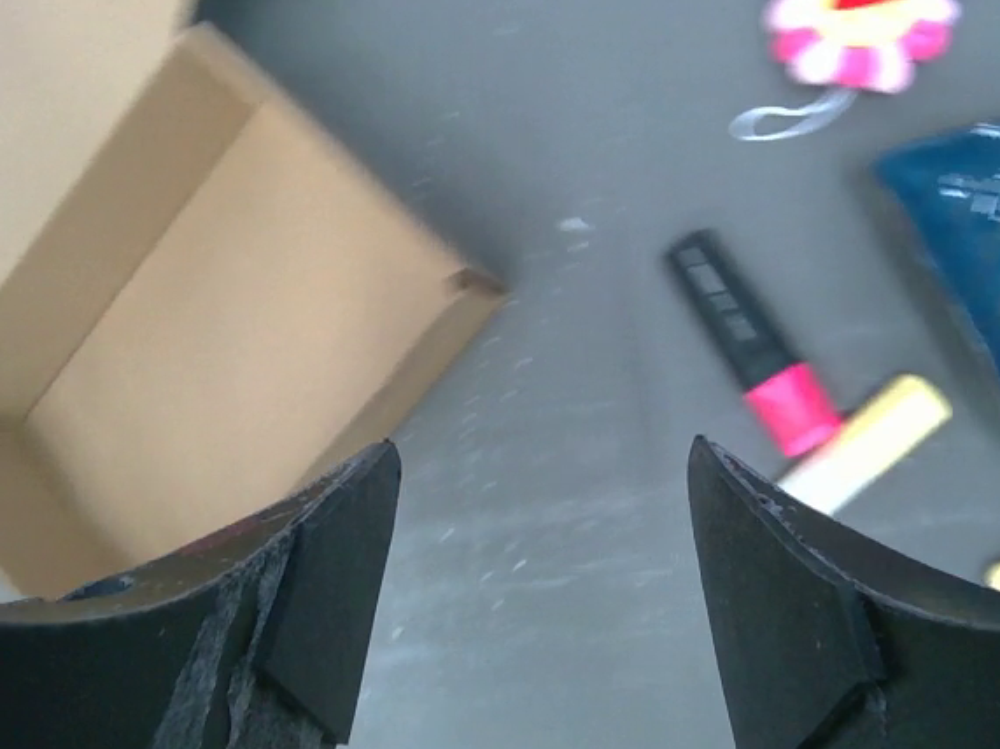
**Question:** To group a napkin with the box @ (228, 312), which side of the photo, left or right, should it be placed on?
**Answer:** left

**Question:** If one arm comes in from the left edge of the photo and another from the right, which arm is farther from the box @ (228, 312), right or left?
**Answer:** right

